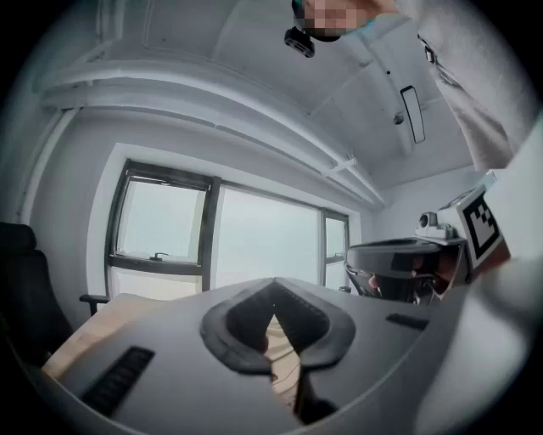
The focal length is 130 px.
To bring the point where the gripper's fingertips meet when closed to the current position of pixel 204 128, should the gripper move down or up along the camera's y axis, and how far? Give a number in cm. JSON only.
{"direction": "up", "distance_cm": 79.4}

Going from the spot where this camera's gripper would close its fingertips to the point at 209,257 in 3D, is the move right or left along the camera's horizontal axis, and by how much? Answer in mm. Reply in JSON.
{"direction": "left", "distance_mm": 570}

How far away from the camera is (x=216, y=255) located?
1.193m

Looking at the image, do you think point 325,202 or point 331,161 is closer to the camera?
point 331,161

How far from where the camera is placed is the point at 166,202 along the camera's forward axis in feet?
3.298

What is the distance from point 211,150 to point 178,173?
1.387 ft

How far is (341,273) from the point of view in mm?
2233

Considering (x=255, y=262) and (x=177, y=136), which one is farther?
(x=255, y=262)

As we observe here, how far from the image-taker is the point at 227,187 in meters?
1.312

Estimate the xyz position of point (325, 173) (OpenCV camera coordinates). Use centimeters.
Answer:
(63.5, -50.9, 141.5)

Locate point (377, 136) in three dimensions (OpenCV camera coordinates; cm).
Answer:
(173.4, -131.3, 152.8)

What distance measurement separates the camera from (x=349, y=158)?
47.31 inches

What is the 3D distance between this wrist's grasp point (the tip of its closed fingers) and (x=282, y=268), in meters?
1.573

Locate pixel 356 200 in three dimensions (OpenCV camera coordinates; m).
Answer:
(1.760, -0.340, 2.363)

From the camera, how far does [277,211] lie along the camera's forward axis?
1.661m

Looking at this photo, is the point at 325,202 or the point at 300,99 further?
the point at 325,202

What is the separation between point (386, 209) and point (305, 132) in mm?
3063

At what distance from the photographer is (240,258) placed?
1.310m

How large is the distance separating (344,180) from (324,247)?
3.531ft

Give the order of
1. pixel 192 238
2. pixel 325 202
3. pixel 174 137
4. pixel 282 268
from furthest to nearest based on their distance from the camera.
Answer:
1. pixel 325 202
2. pixel 282 268
3. pixel 192 238
4. pixel 174 137

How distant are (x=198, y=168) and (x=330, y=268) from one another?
2.413 meters

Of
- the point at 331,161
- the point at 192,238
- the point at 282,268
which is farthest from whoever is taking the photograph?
the point at 282,268

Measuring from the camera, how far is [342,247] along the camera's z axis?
2364 mm

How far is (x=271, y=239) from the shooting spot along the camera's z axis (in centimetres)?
154.8

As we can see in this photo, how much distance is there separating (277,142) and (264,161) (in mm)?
292

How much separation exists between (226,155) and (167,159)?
52.7cm

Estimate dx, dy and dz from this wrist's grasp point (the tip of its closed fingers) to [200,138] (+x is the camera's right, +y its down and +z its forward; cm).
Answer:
(-62.1, -72.1, 80.8)
